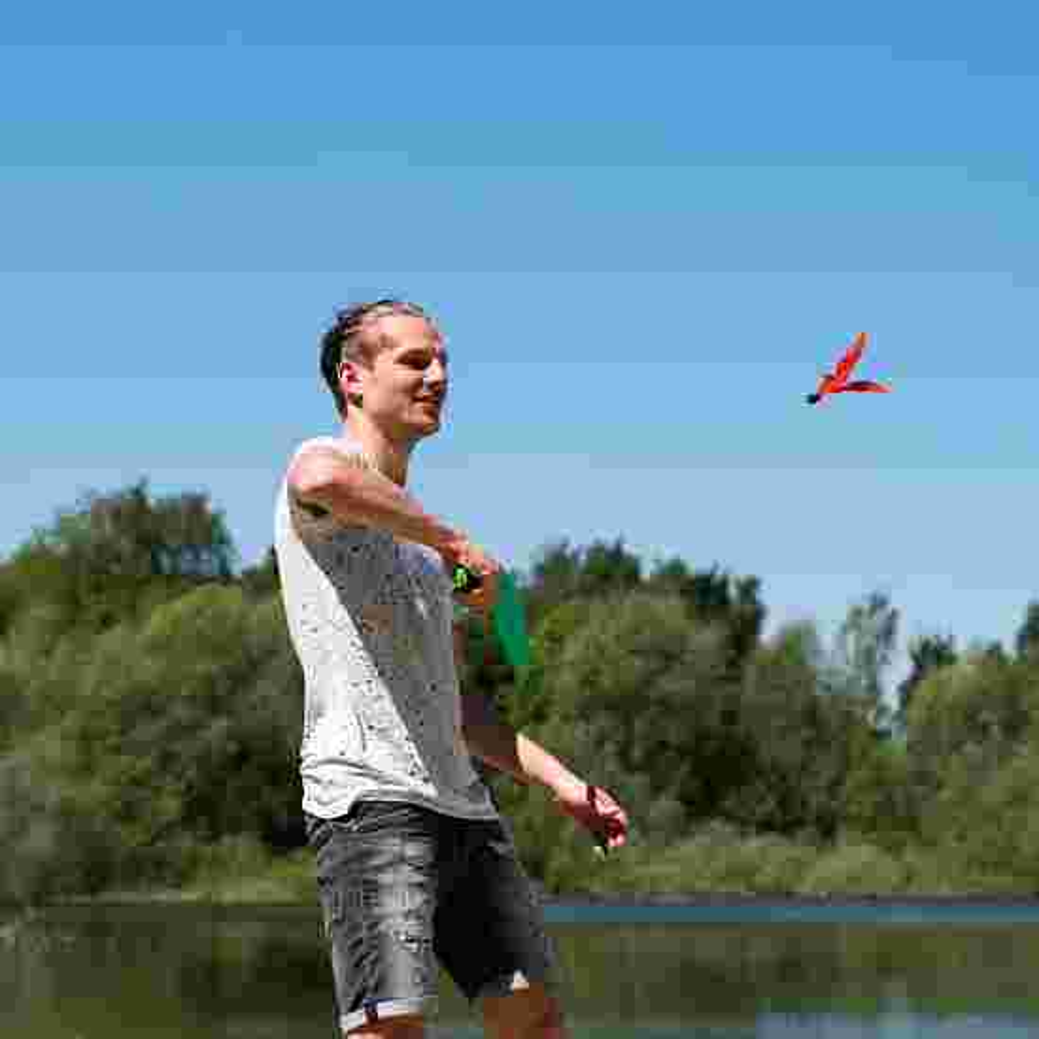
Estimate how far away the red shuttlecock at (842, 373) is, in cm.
644.1
